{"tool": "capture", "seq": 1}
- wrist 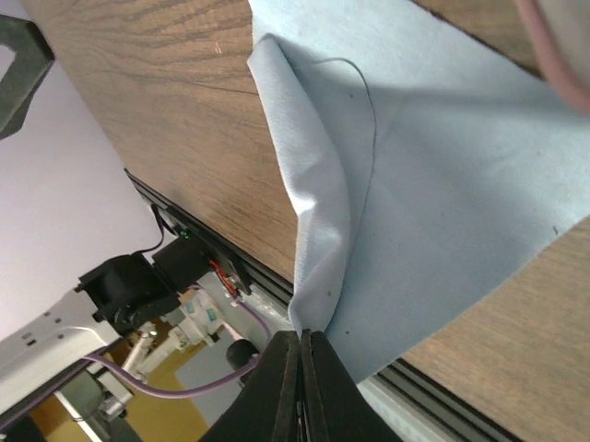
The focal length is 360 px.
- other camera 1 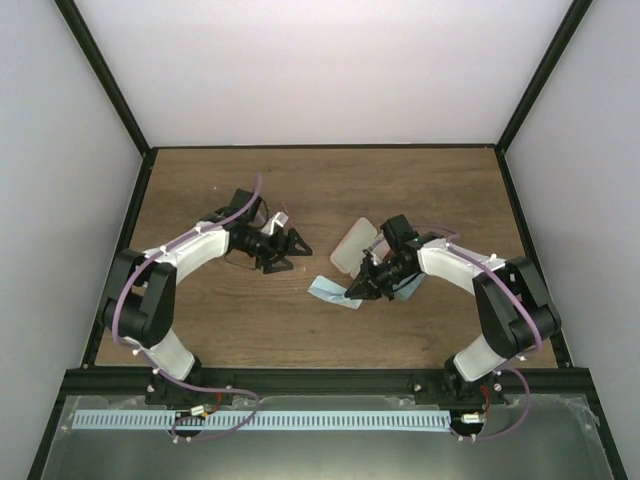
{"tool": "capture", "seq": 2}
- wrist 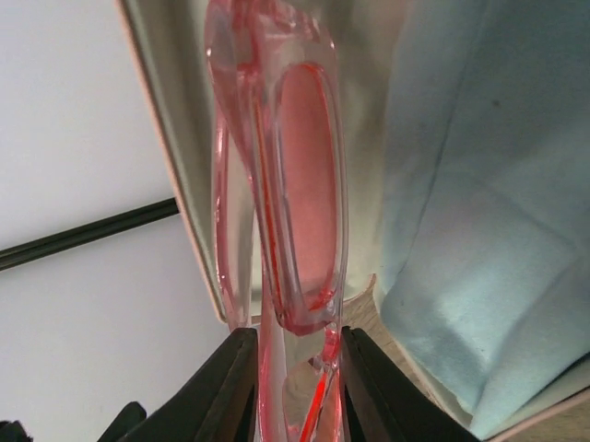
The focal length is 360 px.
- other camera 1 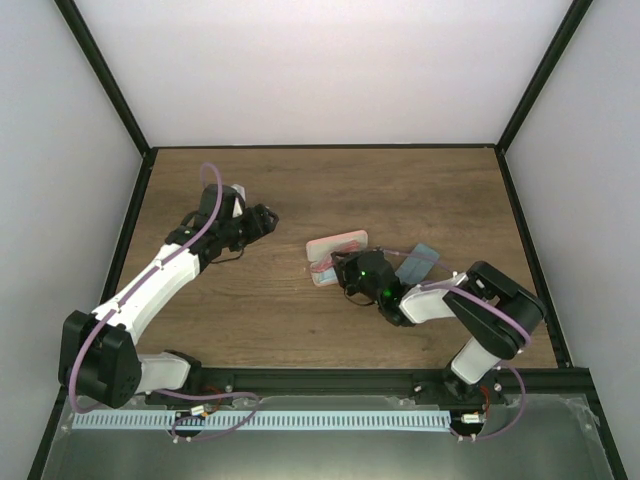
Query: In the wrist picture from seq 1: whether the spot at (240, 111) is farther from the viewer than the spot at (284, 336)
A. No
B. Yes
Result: B.
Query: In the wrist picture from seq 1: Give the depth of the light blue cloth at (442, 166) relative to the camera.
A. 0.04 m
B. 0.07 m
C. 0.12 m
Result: C.
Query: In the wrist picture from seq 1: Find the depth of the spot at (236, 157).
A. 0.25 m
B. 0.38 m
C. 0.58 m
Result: A.
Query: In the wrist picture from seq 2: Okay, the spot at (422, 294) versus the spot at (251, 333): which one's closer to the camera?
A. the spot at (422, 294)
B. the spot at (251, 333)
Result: B.
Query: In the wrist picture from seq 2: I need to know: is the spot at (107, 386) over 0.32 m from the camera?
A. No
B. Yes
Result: B.
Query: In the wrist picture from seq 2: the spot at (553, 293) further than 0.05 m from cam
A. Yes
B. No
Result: A.
